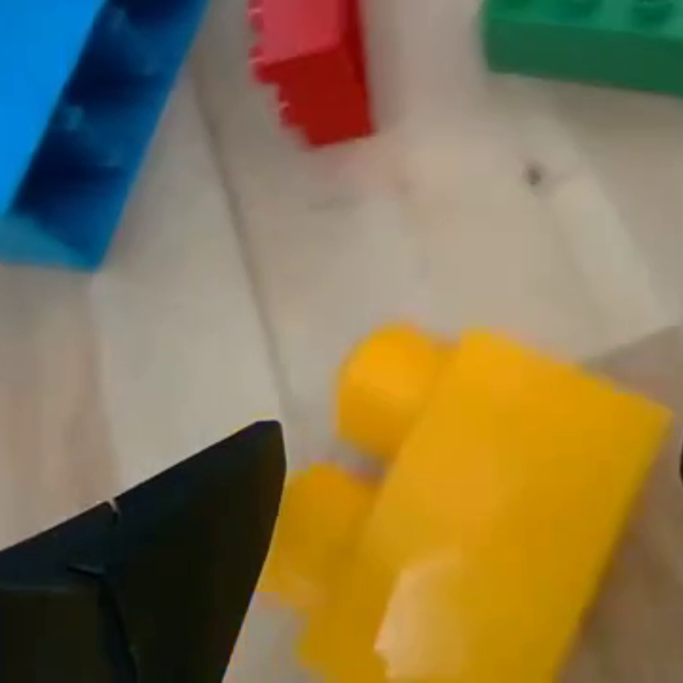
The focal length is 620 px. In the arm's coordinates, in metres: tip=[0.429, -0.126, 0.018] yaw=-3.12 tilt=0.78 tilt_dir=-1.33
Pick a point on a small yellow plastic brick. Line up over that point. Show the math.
Small yellow plastic brick: at (516, 444)
Spot straight below the gripper: (491, 454)
Offset right in the picture ≈ 0.004 m
Offset up in the picture ≈ 0.001 m
Picture right, in the arm's axes = (cos(yaw), sin(yaw)) = (cos(-3.12), sin(-3.12)) = (-1.000, -0.022)
Picture up, in the arm's axes = (-sin(yaw), cos(yaw)) = (0.022, -1.000)
Move = offset right × picture right + offset up × picture up = 0.004 × (-1.000, -0.022) + 0.001 × (0.022, -1.000) = (-0.004, -0.001) m
Goal = tip + move = (0.429, -0.126) + (-0.004, -0.001) = (0.425, -0.127) m
Distance to move = √((-0.004)² + (-0.001)²) = 0.004 m
Lined up to begin with (within 0.02 m)? 0.004 < 0.02, so yes
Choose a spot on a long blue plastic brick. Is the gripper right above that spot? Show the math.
Long blue plastic brick: at (10, 171)
Spot straight below the gripper: (491, 454)
Offset right in the picture ≈ -0.113 m
Offset up in the picture ≈ 0.071 m
Picture right, in the arm's axes = (cos(yaw), sin(yaw)) = (cos(-3.12), sin(-3.12)) = (-1.000, -0.022)
Picture up, in the arm's axes = (-sin(yaw), cos(yaw)) = (0.022, -1.000)
Move = offset right × picture right + offset up × picture up = -0.113 × (-1.000, -0.022) + 0.071 × (0.022, -1.000) = (0.115, -0.069) m
Goal = tip + move = (0.429, -0.126) + (0.115, -0.069) = (0.544, -0.195) m
Distance to move = √(0.115² + (-0.069)²) = 0.134 m
Lined up (within 0.02 m)? 0.134 ≥ 0.02, so no
